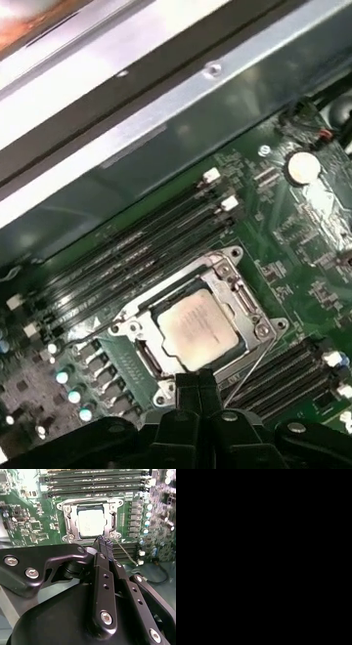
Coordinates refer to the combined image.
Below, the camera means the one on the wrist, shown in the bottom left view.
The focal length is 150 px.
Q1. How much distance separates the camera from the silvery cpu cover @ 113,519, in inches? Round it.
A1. Roughly 9 inches.

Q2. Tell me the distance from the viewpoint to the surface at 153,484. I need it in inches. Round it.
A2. Around 8 inches.

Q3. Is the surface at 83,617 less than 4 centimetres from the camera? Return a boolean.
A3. False

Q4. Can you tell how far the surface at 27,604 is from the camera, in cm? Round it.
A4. Approximately 7 centimetres.

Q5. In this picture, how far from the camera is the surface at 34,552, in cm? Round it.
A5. The camera is 9 centimetres from the surface at 34,552.

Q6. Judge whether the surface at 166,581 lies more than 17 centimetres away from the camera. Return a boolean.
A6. True

